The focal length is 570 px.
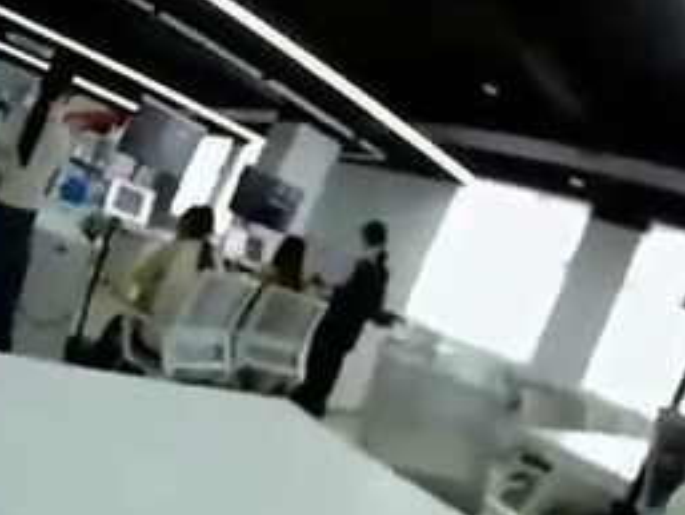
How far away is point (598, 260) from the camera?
4.791 m

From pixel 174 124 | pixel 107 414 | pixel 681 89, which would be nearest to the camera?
pixel 107 414

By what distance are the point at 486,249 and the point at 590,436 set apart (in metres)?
3.018

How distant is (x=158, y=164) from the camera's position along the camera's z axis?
3.407m

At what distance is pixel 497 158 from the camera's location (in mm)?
5198

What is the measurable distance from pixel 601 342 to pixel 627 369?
0.349 metres

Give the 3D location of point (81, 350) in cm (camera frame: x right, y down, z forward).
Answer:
(-164.3, 46.9, 317.2)

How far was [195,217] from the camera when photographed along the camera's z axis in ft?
9.328

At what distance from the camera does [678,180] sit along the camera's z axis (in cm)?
374.7

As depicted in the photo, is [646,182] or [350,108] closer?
[646,182]

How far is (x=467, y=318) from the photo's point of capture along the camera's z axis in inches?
212.69

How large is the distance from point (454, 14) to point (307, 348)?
2269 millimetres

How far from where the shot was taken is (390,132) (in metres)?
6.161

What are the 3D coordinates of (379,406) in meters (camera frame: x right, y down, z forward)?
(0.106, 0.452, 1.690)

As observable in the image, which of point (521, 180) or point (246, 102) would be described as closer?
point (521, 180)

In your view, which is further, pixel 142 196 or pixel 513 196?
pixel 513 196

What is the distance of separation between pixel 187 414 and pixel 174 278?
1.662 metres

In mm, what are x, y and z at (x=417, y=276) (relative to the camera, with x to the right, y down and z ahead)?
(774, 197, 5824)

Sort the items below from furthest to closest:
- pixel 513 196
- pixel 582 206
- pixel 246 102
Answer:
pixel 246 102 → pixel 513 196 → pixel 582 206

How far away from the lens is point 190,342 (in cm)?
274.4

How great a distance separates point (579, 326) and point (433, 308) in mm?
1548

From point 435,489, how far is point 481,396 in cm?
33.3

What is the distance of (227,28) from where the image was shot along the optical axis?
4.931 m
